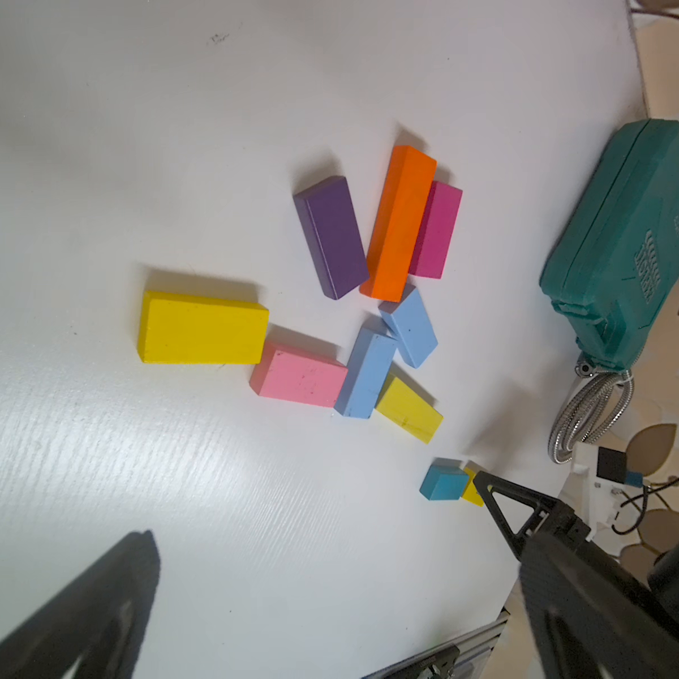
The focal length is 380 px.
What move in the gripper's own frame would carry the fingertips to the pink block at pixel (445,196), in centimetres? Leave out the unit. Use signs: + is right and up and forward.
(7.1, 5.2, 20.6)
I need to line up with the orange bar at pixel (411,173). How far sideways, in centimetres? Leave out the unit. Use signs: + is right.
4.4
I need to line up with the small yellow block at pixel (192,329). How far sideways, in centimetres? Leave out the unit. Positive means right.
-7.1
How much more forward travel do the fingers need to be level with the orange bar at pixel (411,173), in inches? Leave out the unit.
7.4
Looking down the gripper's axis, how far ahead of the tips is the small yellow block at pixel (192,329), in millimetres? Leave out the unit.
103
